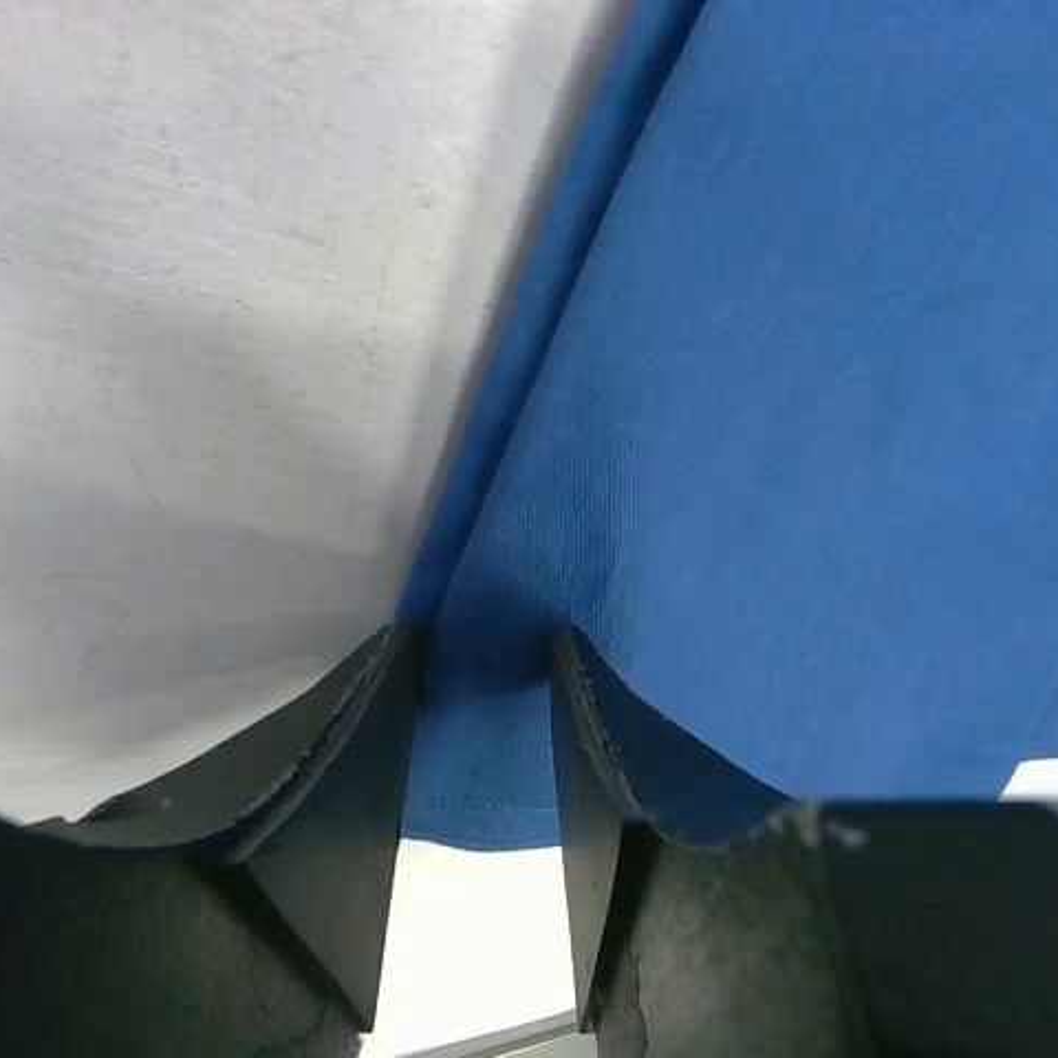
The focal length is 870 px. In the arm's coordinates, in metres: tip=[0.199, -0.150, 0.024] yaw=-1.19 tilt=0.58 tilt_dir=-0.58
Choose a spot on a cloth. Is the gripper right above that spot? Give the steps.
Cloth: pixel (849, 419)
Where the gripper would land: (484, 638)
Offset right in the image: about 0.077 m
Offset up in the image: about 0.025 m
Image right, in the arm's axes = (cos(yaw), sin(yaw)) = (cos(-1.19), sin(-1.19)) = (0.372, -0.928)
Image up, in the arm's axes = (-sin(yaw), cos(yaw)) = (0.928, 0.372)
Move = offset right * image right + offset up * image up = 0.077 * (0.372, -0.928) + 0.025 * (0.928, 0.372) = (0.052, -0.062) m
Goal = tip + move = (0.199, -0.150) + (0.052, -0.062) = (0.251, -0.212) m
Distance to move = sqrt(0.052^2 + (-0.062)^2) = 0.081 m
Lined up (within 0.02 m)? 0.081 >= 0.02, so no
